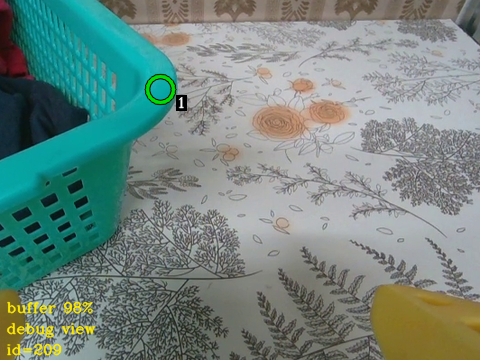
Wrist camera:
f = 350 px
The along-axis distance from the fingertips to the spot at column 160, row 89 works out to 5.4cm.
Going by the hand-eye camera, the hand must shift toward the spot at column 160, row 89 up.
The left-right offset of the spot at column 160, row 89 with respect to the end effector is 1.3cm to the left.
